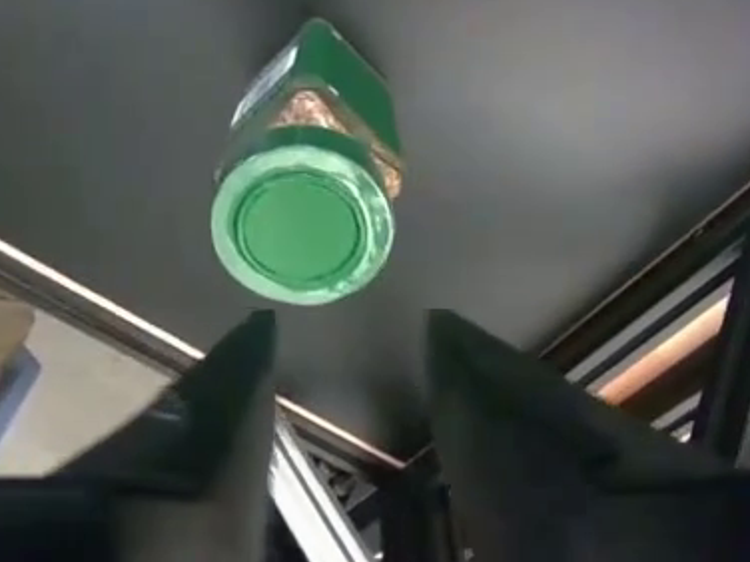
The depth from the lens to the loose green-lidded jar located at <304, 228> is 154 millimetres.
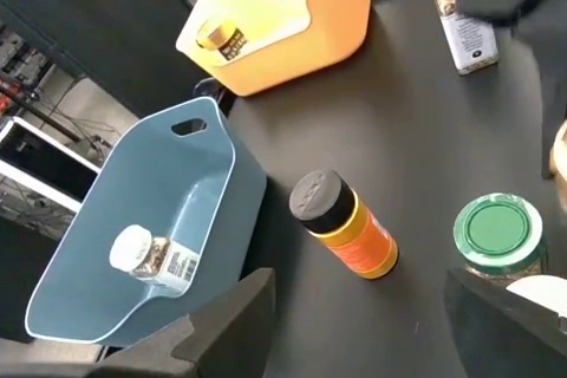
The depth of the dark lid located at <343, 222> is 279 millimetres.
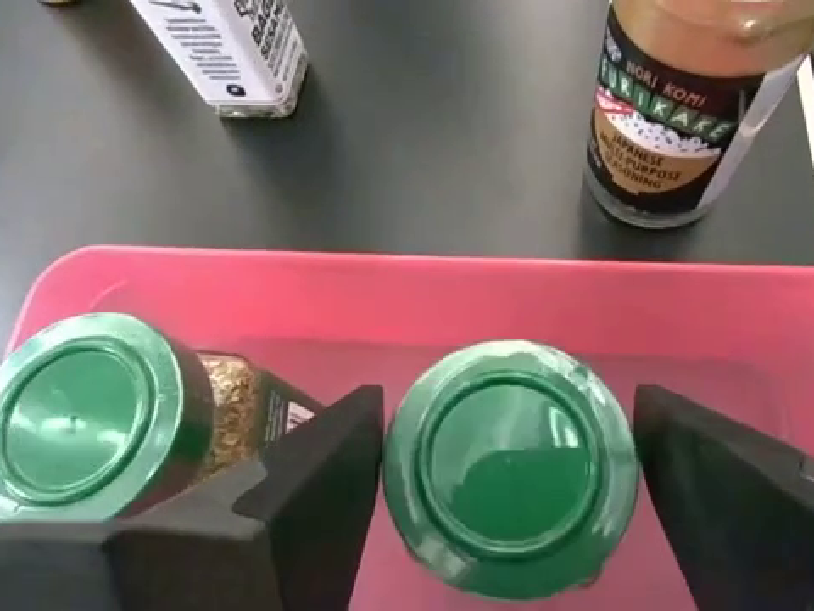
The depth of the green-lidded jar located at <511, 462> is 87 millimetres.
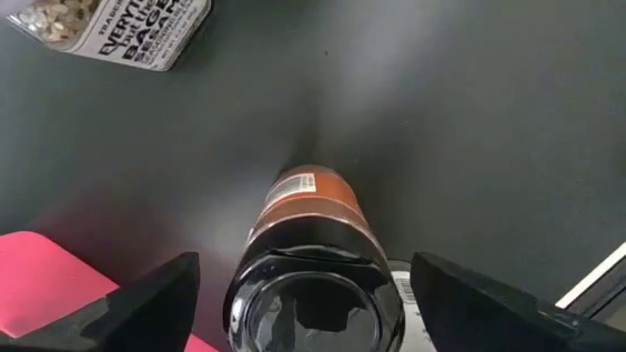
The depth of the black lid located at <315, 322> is 84 millimetres.
